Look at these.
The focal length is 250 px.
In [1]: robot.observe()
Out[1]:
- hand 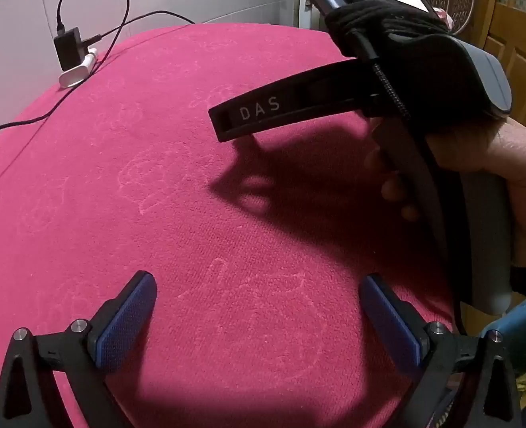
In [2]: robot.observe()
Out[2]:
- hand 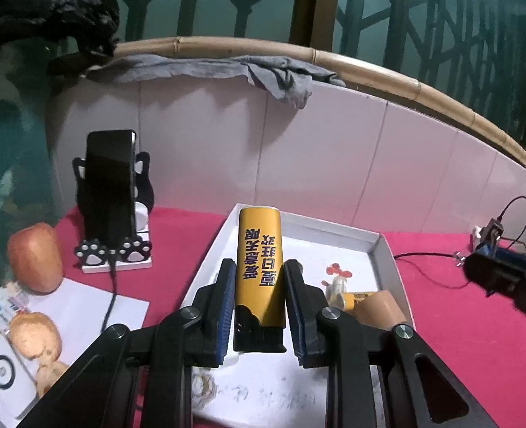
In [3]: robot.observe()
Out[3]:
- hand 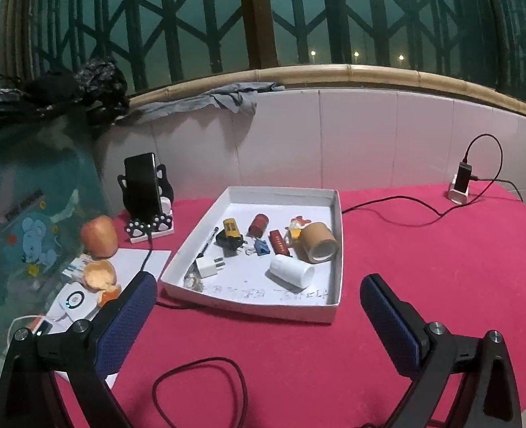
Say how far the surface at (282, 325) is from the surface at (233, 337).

About 6.6 cm

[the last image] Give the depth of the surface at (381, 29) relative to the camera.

About 55.5 cm

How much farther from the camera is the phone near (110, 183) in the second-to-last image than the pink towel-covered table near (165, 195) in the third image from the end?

13.2 cm

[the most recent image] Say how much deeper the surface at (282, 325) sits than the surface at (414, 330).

About 23.2 cm

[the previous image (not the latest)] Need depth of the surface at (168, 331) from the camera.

About 6.7 cm

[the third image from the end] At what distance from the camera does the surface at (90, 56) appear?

About 28.6 cm

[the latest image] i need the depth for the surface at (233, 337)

About 28.8 cm

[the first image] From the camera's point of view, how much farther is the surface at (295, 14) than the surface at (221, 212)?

About 124.0 cm

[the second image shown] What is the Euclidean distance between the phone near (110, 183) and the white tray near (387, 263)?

About 40.7 cm

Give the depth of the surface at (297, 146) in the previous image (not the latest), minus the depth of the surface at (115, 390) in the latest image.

16.3 cm

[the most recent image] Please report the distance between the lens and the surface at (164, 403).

About 20.3 cm

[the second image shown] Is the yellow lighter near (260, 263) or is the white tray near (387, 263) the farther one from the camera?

The white tray

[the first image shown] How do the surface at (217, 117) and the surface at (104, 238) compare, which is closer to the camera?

The surface at (217, 117)

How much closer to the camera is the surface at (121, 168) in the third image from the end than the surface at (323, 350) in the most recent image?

10.3 cm

